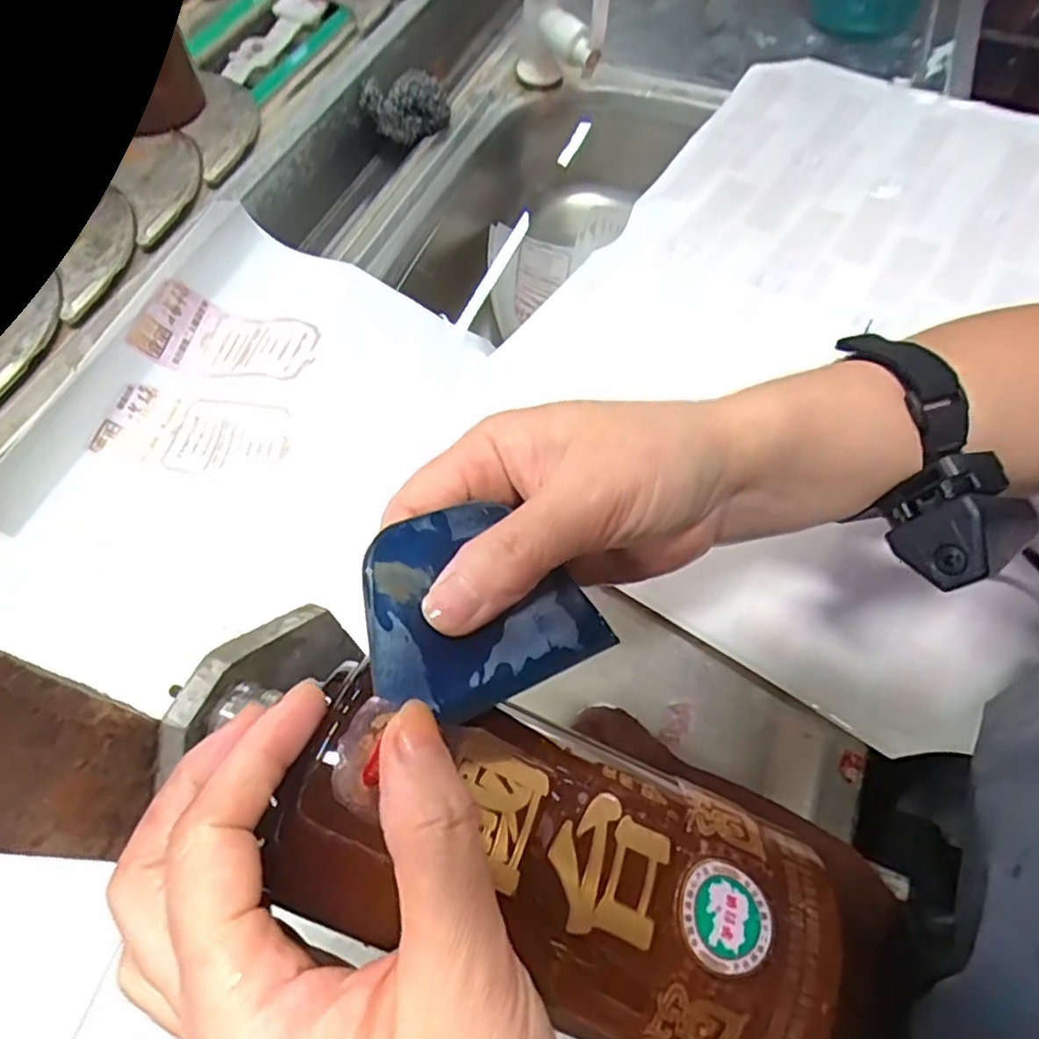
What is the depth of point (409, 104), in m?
0.52
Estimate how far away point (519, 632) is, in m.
0.19
